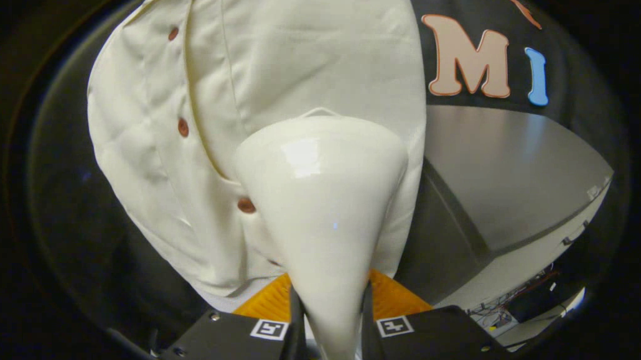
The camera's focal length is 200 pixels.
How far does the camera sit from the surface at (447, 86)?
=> Estimated at 15.3in.
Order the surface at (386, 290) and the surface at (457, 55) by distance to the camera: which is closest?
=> That would be the surface at (386, 290).
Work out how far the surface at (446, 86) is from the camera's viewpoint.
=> About 15.4in.
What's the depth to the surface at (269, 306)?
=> Approximately 3.2in.
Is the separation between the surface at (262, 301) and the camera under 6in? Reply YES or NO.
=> YES
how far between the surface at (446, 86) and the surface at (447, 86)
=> That's roughly 0.2in.
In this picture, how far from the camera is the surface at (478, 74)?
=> 13.6in, roughly.
